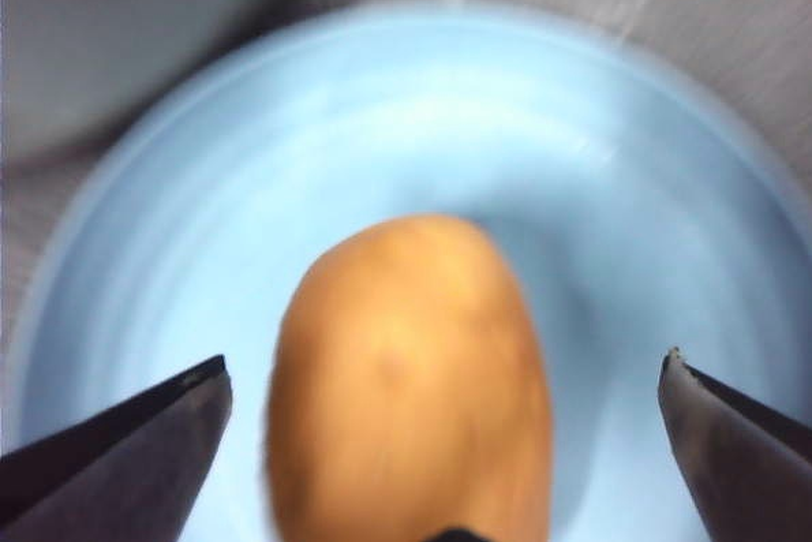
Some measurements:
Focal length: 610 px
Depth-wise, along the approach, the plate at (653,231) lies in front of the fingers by 4.0 centimeters.
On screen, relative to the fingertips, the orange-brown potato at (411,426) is lower.
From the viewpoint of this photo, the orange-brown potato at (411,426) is 10.8 centimeters away.
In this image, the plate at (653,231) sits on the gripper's right.
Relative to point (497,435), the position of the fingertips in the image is higher.
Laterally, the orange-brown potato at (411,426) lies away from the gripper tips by 0.6 centimeters left.
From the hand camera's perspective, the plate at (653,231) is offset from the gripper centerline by 1.9 centimeters up.
